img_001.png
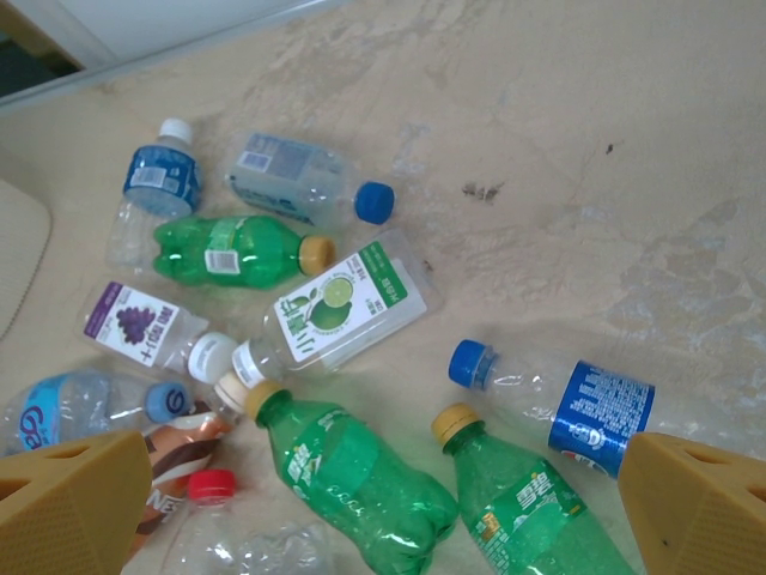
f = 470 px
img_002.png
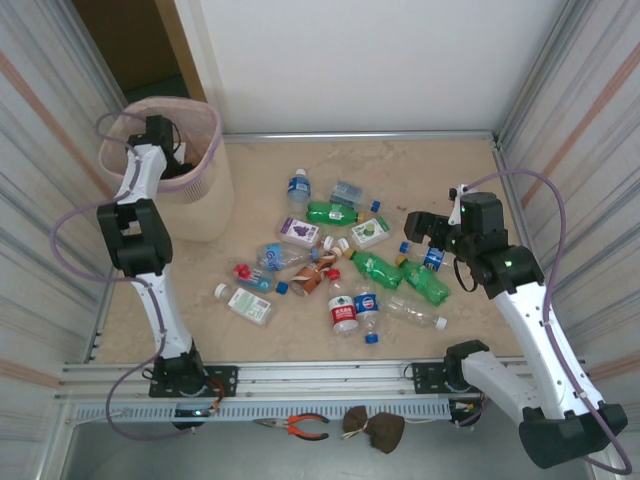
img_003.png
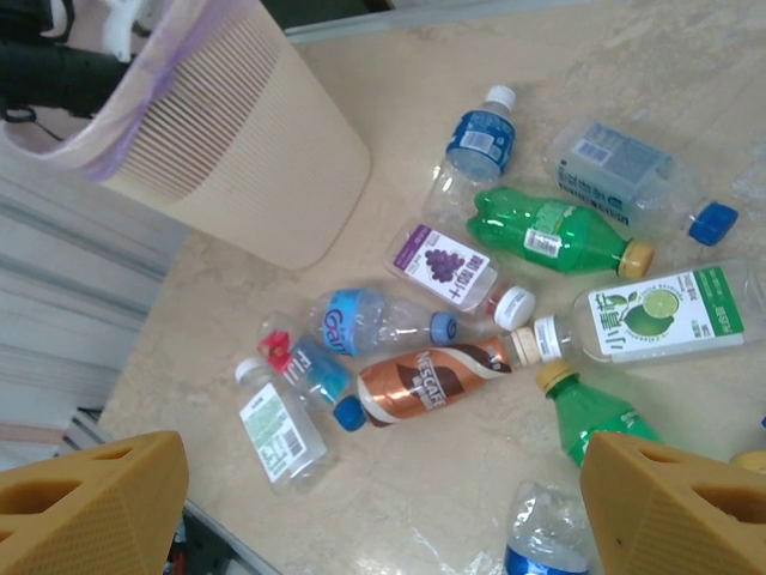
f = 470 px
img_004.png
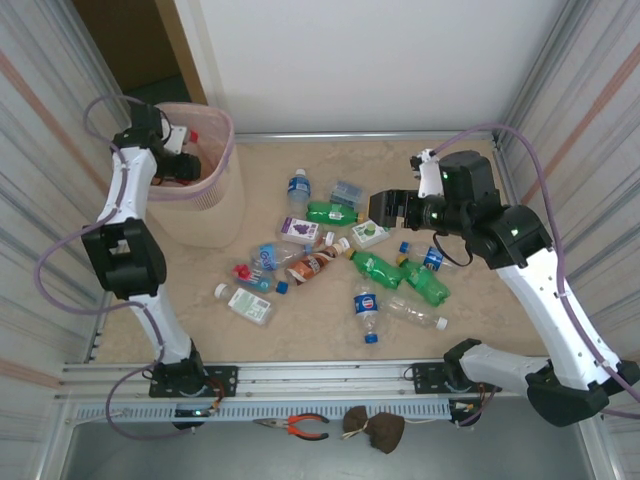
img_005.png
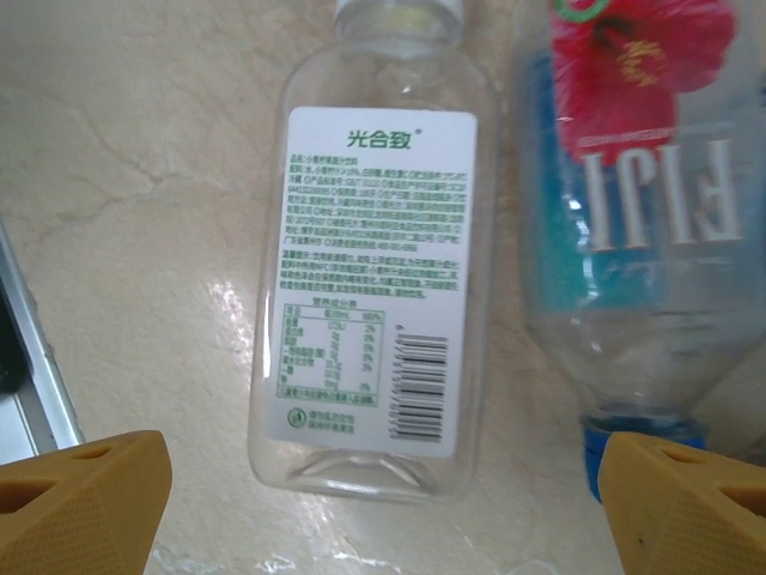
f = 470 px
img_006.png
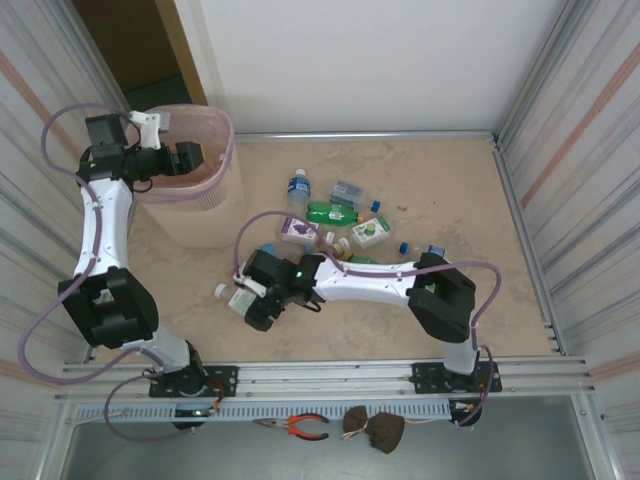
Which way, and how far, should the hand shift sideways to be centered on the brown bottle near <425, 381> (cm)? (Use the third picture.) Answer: 3.5 cm to the right
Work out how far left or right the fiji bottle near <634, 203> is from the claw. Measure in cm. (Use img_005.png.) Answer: 5.9 cm to the right
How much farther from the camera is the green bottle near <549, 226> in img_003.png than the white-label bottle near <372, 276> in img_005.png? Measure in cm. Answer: 27.0 cm
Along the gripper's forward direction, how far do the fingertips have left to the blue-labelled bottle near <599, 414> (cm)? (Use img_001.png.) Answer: around 12.2 cm
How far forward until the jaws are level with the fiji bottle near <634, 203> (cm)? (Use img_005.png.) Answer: around 3.9 cm
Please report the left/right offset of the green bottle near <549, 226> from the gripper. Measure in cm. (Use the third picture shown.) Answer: 13.9 cm to the right
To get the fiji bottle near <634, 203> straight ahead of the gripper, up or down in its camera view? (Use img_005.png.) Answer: up
